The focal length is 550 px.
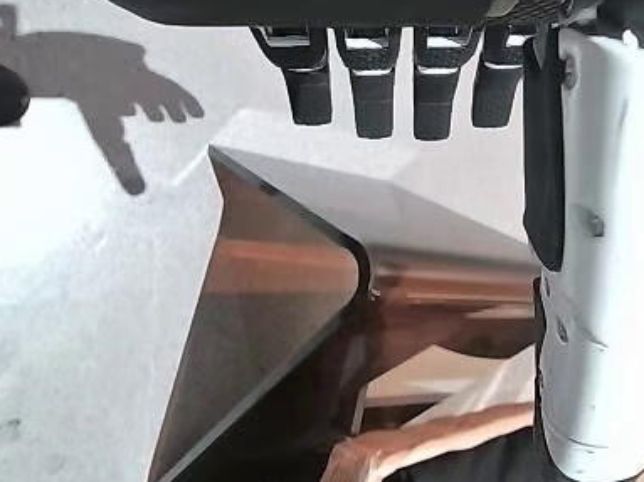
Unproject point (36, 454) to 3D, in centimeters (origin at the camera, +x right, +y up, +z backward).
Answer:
(-26.3, -19.7, -59.2)

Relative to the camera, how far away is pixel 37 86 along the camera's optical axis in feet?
1.787

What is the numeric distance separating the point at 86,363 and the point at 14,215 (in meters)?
0.160

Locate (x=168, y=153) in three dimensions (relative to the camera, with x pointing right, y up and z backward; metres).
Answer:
(-0.162, 0.096, -0.612)

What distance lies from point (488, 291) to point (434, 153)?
1.563ft

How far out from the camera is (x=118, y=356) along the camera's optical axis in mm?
616

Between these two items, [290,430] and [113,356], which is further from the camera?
[113,356]

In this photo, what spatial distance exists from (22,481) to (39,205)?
25.8 cm

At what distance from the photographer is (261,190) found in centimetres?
47.9

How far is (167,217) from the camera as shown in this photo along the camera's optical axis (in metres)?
0.620

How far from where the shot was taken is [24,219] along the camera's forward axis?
554mm

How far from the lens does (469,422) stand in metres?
0.375

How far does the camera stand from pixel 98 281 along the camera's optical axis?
0.596 m

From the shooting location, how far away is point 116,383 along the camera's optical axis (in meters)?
0.618

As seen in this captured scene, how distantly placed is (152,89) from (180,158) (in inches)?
3.07

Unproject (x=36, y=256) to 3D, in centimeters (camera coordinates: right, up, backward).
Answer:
(-26.3, -1.1, -56.4)

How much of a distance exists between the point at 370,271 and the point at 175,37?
411mm

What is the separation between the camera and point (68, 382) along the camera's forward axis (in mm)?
595

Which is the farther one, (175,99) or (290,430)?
(175,99)

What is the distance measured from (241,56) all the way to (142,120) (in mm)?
132
